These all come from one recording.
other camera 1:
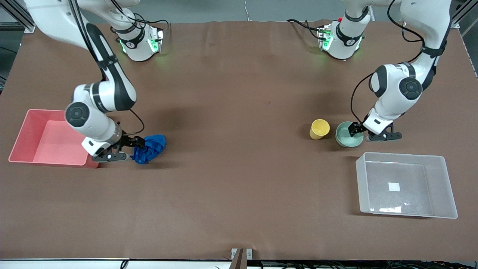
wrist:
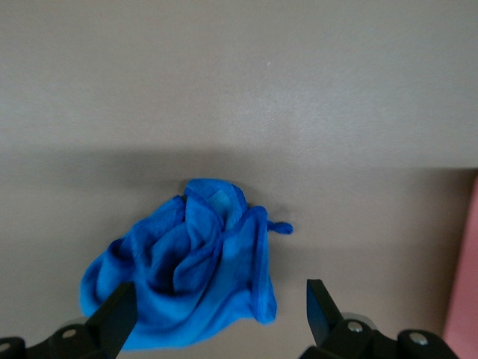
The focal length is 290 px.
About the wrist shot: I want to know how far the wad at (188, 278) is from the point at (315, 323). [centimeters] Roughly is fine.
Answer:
8
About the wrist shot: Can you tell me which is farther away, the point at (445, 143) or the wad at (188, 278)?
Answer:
point at (445, 143)
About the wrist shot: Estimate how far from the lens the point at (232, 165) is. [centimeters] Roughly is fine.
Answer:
21
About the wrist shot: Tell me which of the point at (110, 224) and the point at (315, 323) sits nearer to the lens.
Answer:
point at (315, 323)
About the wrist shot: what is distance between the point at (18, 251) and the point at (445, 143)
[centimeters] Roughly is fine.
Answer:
32
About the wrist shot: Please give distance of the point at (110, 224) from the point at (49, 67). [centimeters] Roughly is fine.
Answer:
12
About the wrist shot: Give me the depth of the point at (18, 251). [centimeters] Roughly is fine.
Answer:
21
